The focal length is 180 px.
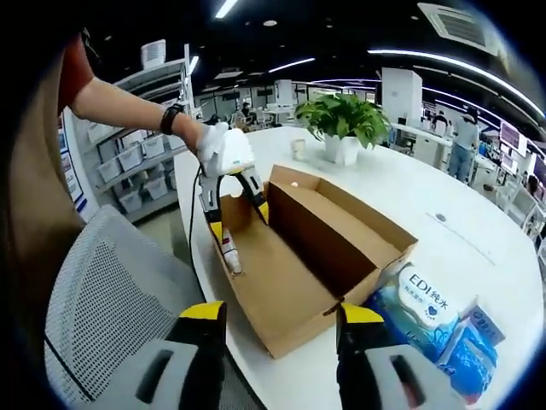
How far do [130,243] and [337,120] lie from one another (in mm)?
690

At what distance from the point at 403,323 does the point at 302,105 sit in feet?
2.41

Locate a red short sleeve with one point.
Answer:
(75, 61)

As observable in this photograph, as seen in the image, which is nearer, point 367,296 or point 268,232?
point 367,296

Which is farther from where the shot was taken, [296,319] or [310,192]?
[310,192]

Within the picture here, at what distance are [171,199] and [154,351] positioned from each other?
2.36 m

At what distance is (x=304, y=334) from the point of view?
160 millimetres

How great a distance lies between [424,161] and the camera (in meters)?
2.21

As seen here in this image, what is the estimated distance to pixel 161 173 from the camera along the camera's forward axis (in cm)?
197.3

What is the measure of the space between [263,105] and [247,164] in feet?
22.06

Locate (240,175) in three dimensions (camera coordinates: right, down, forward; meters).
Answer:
(-0.070, -0.077, 0.296)

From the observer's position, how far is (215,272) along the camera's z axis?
30.7cm

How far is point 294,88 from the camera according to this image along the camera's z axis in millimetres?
5260

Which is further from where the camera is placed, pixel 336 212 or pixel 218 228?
pixel 336 212

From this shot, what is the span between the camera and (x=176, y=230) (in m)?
1.68

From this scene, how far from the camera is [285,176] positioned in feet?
1.35

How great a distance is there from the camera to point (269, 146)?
991 mm

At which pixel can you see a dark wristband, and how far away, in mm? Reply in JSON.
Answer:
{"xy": [170, 117], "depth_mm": 235}

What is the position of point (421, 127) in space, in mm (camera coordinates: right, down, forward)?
(3667, -2438, 3181)
